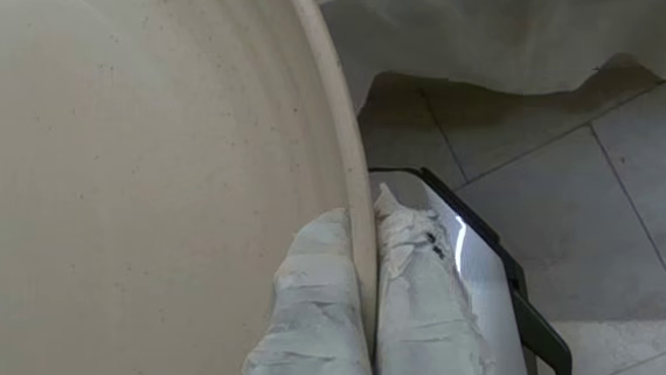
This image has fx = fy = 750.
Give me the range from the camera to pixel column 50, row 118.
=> 16.6cm
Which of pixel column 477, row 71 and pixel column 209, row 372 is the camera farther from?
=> pixel column 477, row 71
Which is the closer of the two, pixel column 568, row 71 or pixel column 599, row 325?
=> pixel column 568, row 71
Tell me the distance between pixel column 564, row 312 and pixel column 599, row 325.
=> 4.9cm
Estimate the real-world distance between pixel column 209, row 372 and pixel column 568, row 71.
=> 67.9cm
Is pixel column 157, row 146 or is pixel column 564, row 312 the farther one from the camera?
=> pixel column 564, row 312
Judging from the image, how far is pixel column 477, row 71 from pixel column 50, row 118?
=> 62.5cm
